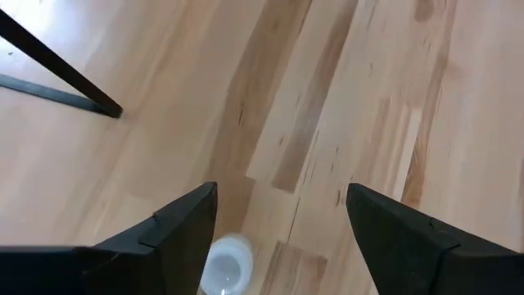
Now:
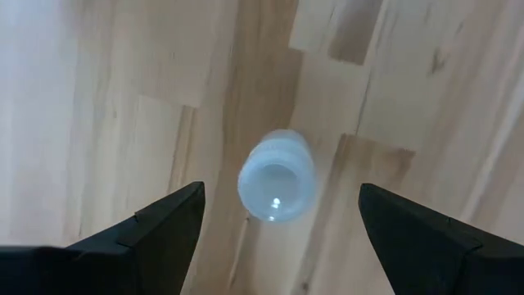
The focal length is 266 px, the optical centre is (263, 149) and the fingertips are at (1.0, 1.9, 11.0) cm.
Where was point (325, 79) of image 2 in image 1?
[268, 201]
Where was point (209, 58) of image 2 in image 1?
[188, 175]
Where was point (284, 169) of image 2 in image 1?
[234, 262]
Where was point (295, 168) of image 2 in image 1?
[242, 262]
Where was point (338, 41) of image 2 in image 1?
[278, 176]
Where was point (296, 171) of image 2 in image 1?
[242, 265]
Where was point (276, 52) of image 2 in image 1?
[236, 178]
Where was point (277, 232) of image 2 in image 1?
out of view
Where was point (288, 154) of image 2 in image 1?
[238, 251]
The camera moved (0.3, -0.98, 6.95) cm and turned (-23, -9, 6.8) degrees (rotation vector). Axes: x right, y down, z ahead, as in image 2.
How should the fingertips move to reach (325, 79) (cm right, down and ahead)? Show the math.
In image 1: (268, 201)
Lens distortion: small, but there's too little parallax to triangulate reliably
Estimated depth ≈ 16.8 cm
Right of the camera = (x - centre x) * depth / focal length = (325 - 263) * 16.8 / 266 = 3.9 cm
Down from the camera = (y - centre y) * depth / focal length = (79 - 149) * 16.8 / 266 = -4.4 cm
Offset = (right, down, depth) - fingertips = (3.9, -4.4, 16.8) - (1.0, 1.9, 11.0) = (2.9, -6.3, 5.8) cm
Would closing now pinch that exact spot? no
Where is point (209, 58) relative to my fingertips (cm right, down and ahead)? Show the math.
In image 1: (188, 175)
Lens distortion: small
With the camera's turn undone = (188, 175) rotated by (23, 9, -6.8) degrees = (227, 73)
Parallax in x = 227 - 209 = 18 px
Pixels from centre = 227 - 263 = -36 px
Depth = (focal length * move right - pixels from centre * move ahead) / parallax = (266 * 0.3 - (-36) * 6.95) / 18 = (79.8 - (-250.2)) / 18 = 330 / 18 = 18.3 cm
Right of the camera = (x - centre x) * depth / focal length = (209 - 263) * 18.3 / 266 = -3.7 cm
Down from the camera = (y - centre y) * depth / focal length = (58 - 149) * 18.3 / 266 = -6.3 cm
Offset = (right, down, depth) - fingertips = (-3.7, -6.3, 18.3) - (1.0, 1.9, 11.0) = (-4.7, -8.2, 7.3) cm
Would closing now pinch that exact spot? no
